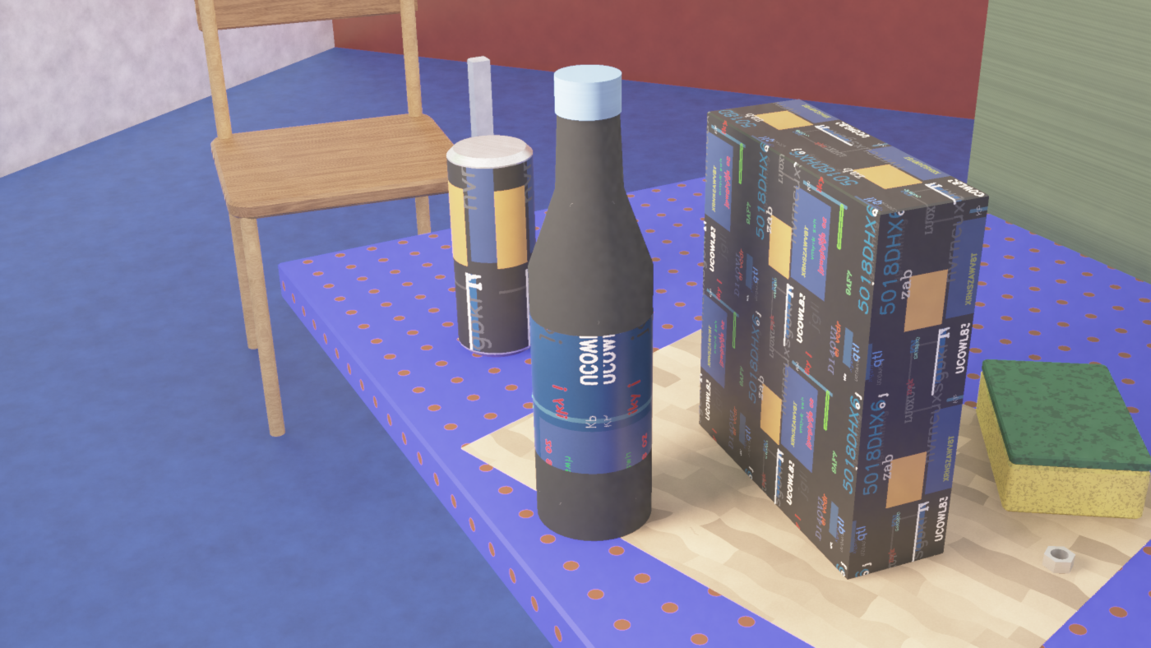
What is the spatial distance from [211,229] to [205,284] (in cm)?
36.1

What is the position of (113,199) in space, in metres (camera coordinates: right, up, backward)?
(-1.266, 0.342, -3.568)

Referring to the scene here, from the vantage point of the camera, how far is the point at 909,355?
1.892 feet

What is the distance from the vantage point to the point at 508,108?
4.276m

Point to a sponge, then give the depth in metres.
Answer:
[1061,440], 0.665 metres

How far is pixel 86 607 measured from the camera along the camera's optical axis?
1968 mm

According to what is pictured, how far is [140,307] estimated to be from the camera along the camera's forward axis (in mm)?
2934

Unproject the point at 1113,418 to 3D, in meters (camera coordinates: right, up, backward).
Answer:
(0.283, -0.050, -0.684)

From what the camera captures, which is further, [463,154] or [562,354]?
[463,154]

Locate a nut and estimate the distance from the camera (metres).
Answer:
[1058, 559], 0.622 metres

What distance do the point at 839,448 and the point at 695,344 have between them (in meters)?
0.249

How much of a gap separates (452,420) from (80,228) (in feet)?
9.503

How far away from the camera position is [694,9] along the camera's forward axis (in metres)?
4.337

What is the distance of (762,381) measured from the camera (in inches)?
26.27

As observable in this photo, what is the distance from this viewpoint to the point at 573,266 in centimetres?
59.3

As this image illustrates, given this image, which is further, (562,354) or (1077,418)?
(1077,418)

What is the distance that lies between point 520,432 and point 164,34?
3.850 m

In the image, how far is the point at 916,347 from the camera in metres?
0.576

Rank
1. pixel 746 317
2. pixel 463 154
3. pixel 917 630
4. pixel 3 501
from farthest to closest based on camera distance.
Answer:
pixel 3 501 → pixel 463 154 → pixel 746 317 → pixel 917 630
